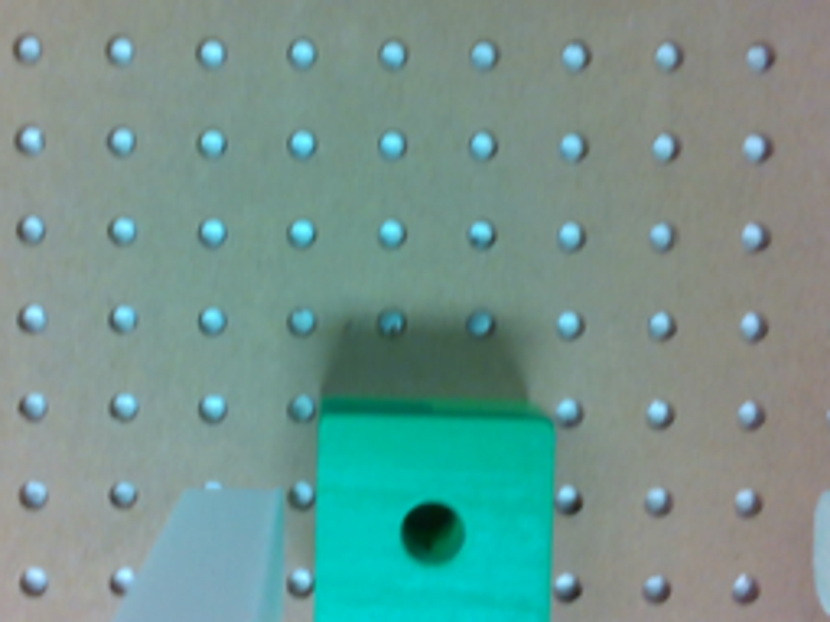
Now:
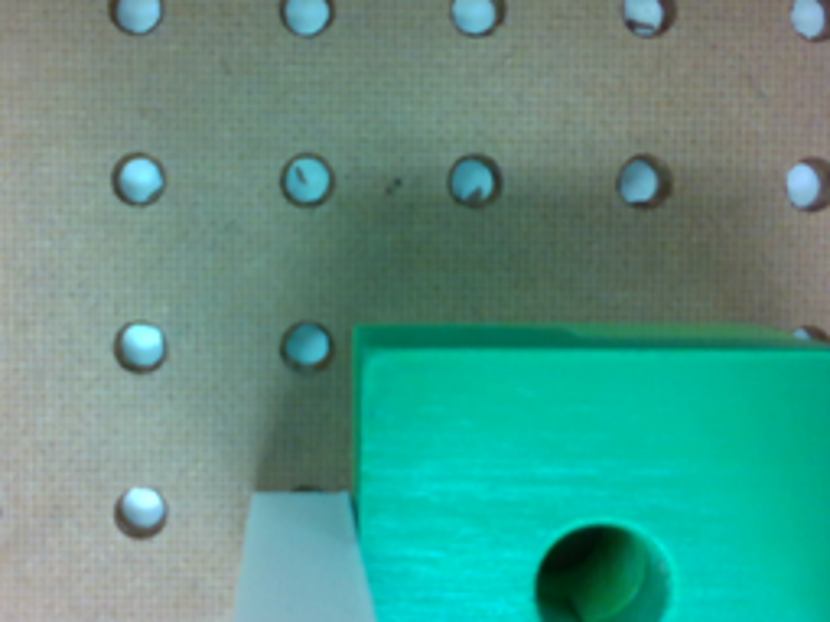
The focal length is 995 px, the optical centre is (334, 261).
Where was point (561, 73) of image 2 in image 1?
[437, 267]
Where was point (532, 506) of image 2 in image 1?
[405, 495]
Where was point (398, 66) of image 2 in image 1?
[351, 262]
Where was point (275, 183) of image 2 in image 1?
[284, 324]
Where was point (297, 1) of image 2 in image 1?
[298, 227]
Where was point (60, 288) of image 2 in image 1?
[172, 377]
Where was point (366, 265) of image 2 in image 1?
[333, 366]
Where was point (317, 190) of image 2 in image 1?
[307, 325]
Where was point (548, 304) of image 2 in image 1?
[430, 388]
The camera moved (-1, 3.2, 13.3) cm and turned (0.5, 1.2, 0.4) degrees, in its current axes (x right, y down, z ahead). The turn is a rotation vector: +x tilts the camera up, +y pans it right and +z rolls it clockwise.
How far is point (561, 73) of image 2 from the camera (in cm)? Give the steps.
Match in image 1: (437, 267)
Lens distortion: small
With the camera's turn undone = (437, 267) rotated by (-0.5, -1.2, -0.4) degrees = (416, 275)
Parallax in y = 275 - 73 = 202 px
Pixels from centre = 275 - 261 = 14 px
Depth = (focal length × move down - pixels from centre × move ahead) / parallax = (995 × 3.2 - 14 × 13.3) / 202 = (3184 - 186.2) / 202 = 2997.8 / 202 = 14.8 cm
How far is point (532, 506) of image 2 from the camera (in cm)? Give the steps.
Match in image 1: (405, 495)
Lens distortion: small
With the camera's turn undone = (405, 495) rotated by (-0.5, -1.2, -0.4) degrees = (386, 503)
Parallax in x = 386 - 532 = -146 px
Pixels from centre = 386 - 334 = 52 px
Depth = (focal length × move right - pixels from centre × move ahead) / parallax = (995 × (-1) - 52 × 13.3) / (-146) = (-995 - 691.6) / (-146) = -1686.6 / (-146) = 11.6 cm
